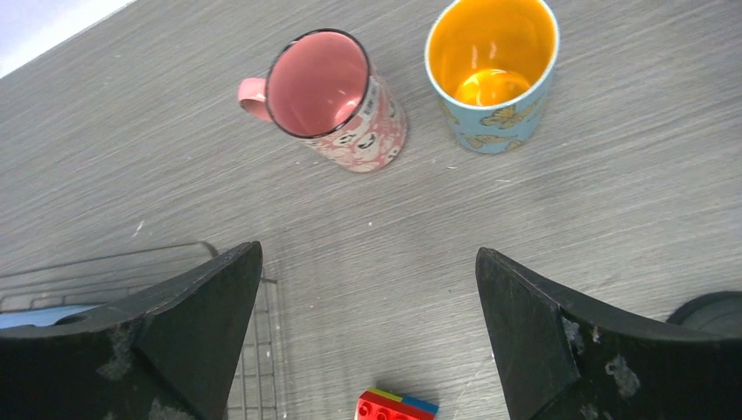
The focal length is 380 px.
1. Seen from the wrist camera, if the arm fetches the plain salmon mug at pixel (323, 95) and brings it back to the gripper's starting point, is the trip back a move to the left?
no
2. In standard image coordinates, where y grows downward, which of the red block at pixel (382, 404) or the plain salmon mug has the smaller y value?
the plain salmon mug
